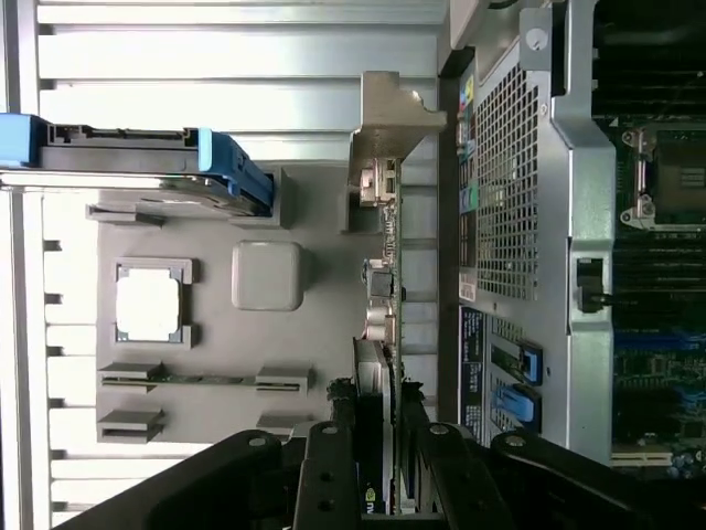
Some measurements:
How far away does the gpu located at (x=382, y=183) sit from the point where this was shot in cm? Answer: 14.2 centimetres
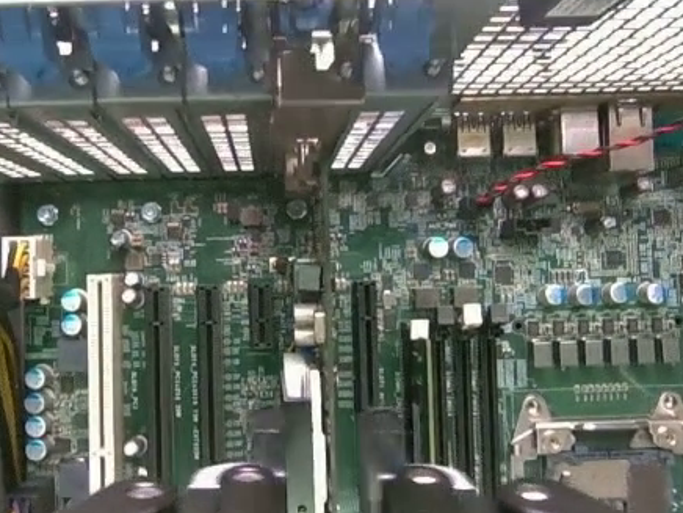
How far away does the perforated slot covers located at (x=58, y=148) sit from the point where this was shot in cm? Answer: 17.8 centimetres
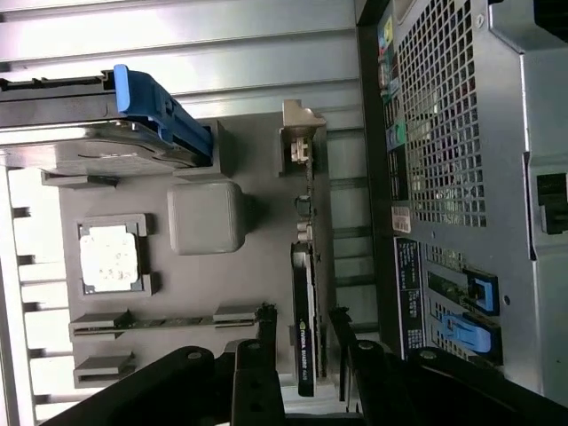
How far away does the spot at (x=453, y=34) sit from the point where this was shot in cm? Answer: 15.3 centimetres
